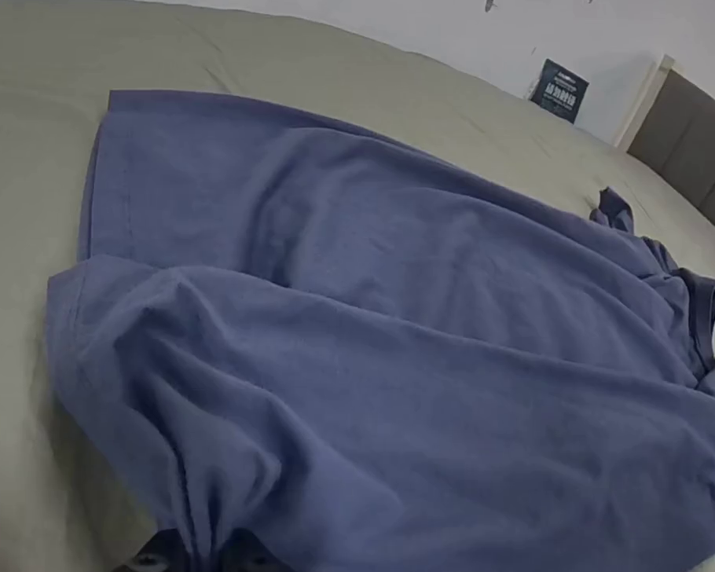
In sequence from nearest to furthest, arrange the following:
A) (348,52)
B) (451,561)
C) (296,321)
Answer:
(451,561)
(296,321)
(348,52)

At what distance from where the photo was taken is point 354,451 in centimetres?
17.2

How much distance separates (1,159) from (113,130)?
8.1 centimetres

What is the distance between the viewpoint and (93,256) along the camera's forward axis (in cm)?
18.6

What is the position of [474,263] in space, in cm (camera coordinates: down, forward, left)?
(-1.5, 29.2, -7.7)

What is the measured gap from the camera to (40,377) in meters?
0.138

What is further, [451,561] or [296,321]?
[296,321]

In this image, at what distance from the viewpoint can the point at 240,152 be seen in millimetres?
283

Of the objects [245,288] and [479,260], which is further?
[479,260]

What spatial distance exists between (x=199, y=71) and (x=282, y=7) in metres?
0.573

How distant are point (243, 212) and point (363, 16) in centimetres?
88.0

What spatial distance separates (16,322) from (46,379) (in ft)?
0.114

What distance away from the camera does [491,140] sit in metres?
0.572

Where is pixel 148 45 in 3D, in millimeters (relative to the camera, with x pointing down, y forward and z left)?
(-302, 455, 226)

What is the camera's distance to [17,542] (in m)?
0.096

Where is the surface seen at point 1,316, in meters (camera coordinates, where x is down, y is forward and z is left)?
(0.010, 0.147, 0.149)

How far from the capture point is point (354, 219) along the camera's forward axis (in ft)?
0.899

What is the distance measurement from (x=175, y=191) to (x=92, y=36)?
398 mm

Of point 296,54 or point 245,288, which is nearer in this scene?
point 245,288

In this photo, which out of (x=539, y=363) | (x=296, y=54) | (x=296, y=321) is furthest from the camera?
(x=296, y=54)

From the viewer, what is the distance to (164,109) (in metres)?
0.302

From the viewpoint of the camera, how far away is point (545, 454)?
0.211m

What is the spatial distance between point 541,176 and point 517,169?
5.1cm
